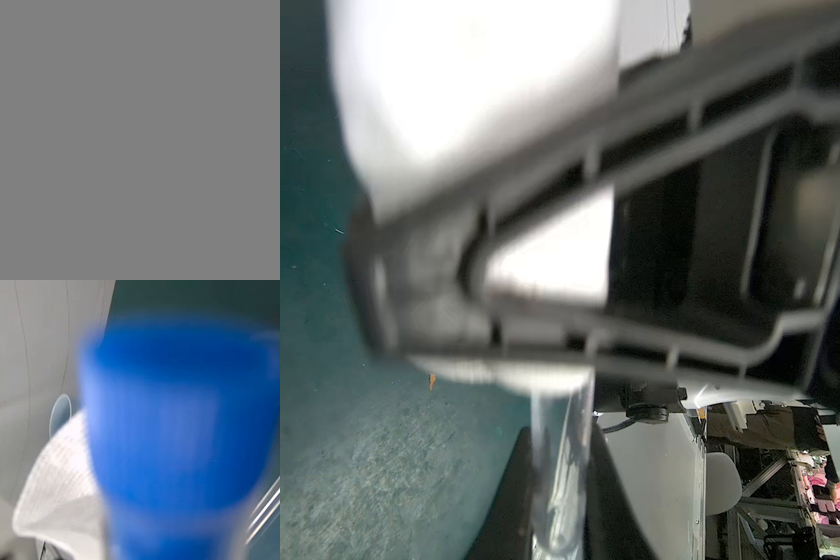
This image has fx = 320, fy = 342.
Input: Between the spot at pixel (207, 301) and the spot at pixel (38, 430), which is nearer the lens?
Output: The spot at pixel (207, 301)
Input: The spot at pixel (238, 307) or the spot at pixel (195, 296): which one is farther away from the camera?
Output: The spot at pixel (195, 296)
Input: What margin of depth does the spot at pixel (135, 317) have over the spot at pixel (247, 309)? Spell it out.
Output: Twenty centimetres
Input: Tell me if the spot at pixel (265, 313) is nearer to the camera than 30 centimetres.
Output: No
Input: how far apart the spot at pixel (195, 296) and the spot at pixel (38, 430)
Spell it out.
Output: Forty centimetres
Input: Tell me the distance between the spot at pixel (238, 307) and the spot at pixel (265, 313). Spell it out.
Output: Four centimetres
